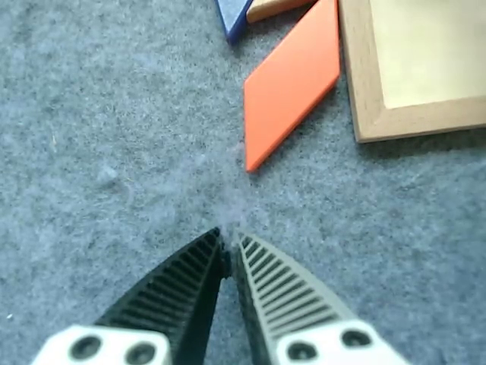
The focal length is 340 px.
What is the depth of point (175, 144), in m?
0.14
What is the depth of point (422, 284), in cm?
12.5
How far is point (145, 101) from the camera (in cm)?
14.4
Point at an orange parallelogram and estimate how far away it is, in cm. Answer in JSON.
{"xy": [292, 84], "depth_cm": 12.6}
